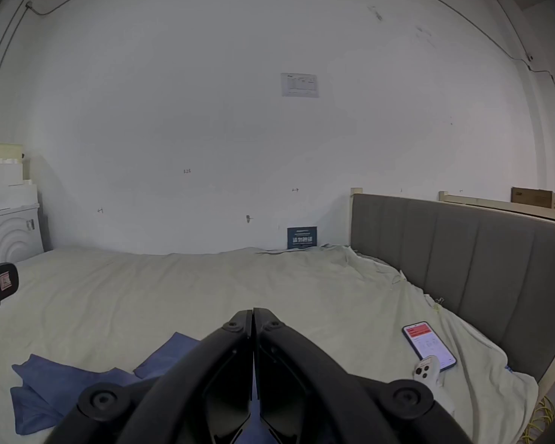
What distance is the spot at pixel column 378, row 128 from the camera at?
It's 47.2 inches away.
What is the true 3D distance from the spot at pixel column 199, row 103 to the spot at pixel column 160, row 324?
Just about 44.5 inches.
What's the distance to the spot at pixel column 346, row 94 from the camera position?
Depth: 45.0 inches.
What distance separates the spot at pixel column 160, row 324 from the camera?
Estimated at 18.6 inches.
